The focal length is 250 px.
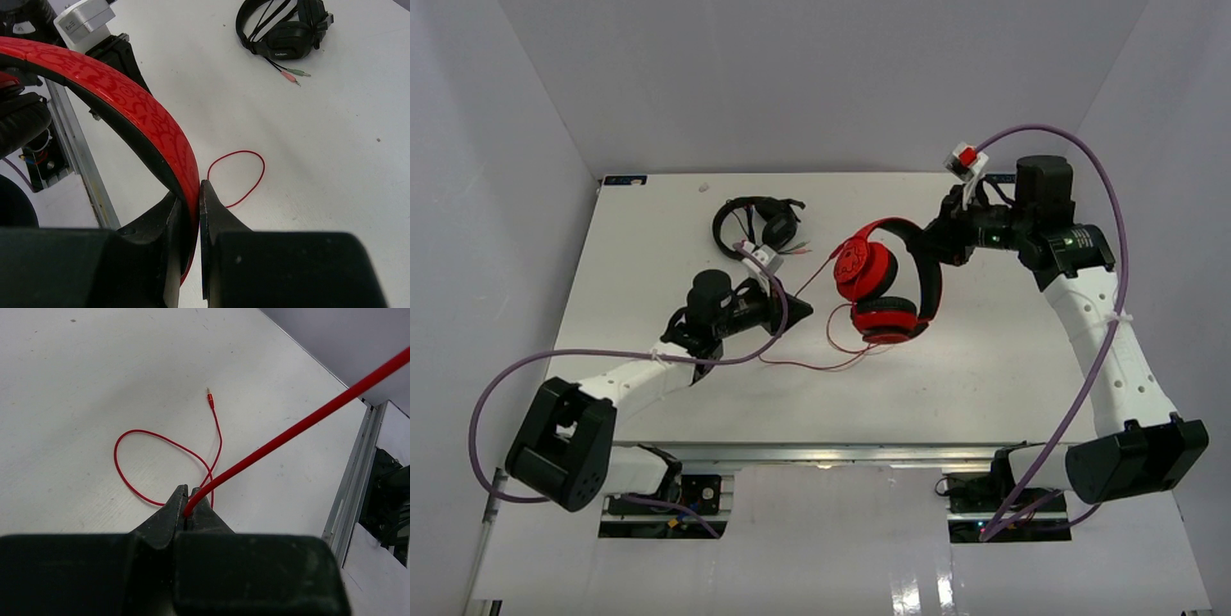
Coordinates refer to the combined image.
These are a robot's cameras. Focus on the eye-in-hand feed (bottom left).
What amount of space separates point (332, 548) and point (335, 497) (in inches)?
3.36

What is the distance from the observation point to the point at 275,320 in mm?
629

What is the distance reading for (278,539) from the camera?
3.4 cm

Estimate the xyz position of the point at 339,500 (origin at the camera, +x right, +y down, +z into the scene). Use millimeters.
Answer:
(235, 60, 419)

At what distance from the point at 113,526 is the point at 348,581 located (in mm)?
328

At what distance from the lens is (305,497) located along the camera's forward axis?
39.0cm

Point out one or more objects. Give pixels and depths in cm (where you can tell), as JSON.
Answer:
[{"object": "thin red cable", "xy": [287, 436]}, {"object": "plug", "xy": [210, 397], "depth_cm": 39.4}]

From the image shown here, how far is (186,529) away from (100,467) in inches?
8.97

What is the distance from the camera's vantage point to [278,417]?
444 mm

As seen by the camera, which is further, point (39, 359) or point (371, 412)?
point (371, 412)

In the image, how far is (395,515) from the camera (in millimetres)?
439

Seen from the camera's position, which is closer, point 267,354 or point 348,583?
point 348,583

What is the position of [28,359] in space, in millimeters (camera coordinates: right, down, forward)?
(-213, -130, 308)

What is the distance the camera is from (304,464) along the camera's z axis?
16.53 inches

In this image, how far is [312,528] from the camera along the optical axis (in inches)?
14.52

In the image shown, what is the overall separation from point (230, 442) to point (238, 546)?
348 mm

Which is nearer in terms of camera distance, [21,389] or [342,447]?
[21,389]

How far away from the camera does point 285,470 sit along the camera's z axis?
396mm
